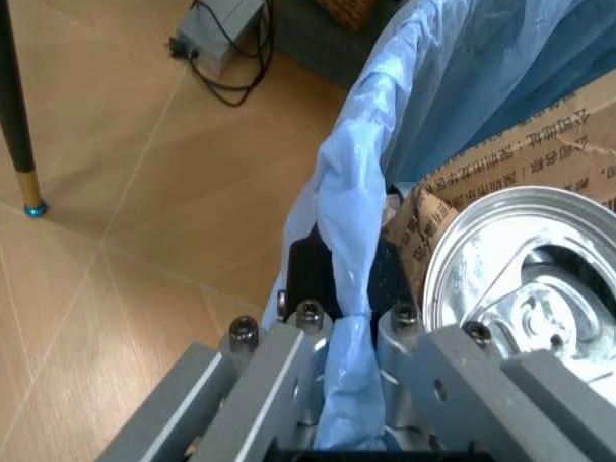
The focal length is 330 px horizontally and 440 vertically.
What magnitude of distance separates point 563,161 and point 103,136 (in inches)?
31.97

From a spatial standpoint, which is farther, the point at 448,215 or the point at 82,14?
the point at 82,14

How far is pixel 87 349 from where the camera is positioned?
0.574 meters

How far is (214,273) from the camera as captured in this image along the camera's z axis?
2.260ft

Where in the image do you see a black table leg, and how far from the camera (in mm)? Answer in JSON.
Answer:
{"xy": [12, 100], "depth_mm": 442}

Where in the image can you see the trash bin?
(346, 204)

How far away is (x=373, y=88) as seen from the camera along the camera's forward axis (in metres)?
0.118

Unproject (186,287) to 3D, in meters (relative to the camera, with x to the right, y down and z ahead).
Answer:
(-0.245, 0.086, 0.662)

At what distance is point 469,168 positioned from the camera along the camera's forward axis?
14.8 centimetres

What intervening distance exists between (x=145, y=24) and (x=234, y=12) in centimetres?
23.5

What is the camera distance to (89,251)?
62.8 cm

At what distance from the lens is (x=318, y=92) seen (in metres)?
0.976

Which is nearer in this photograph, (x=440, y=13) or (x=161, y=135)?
(x=440, y=13)

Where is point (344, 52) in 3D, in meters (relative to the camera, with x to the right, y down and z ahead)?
(0.106, -0.387, 0.946)

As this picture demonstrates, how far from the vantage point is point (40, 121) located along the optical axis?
0.683 m

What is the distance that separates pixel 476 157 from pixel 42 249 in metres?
0.727

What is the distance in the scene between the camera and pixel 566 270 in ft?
0.416

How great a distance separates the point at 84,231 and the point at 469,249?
0.712 metres

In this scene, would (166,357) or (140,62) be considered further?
(140,62)
